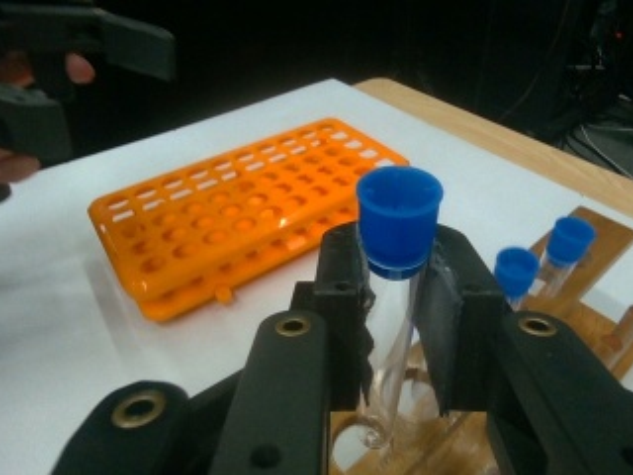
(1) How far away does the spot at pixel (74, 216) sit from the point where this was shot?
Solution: Looks like 42.6 centimetres.
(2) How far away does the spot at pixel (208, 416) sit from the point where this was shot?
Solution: Looks like 6.1 centimetres.
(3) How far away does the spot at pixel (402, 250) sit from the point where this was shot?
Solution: Looks like 7.1 centimetres.
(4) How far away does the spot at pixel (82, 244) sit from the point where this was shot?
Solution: Looks like 39.2 centimetres.
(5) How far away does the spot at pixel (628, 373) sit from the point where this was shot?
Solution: Looks like 25.4 centimetres.
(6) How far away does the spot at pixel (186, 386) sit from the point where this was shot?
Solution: Looks like 27.6 centimetres.
